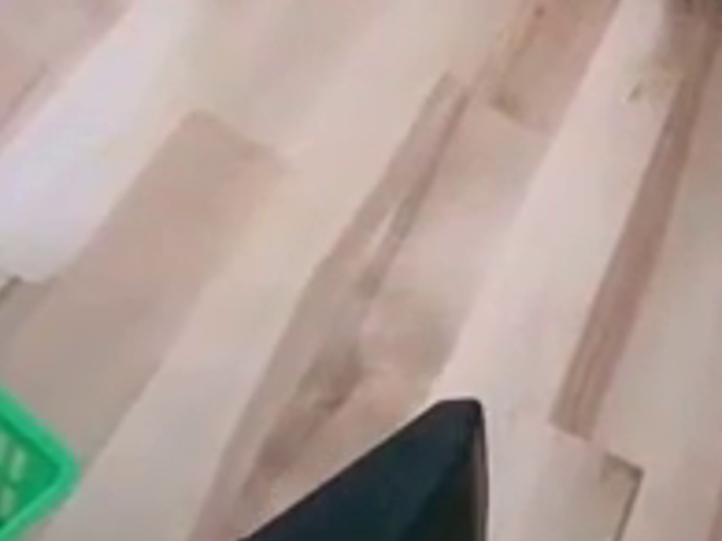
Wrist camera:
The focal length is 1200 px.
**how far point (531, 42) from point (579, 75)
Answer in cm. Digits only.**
2.7

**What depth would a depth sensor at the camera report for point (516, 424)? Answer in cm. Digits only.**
45.5

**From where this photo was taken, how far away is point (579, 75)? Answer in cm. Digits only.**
55.5

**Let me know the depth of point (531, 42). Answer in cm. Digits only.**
55.8

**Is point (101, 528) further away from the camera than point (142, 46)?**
no

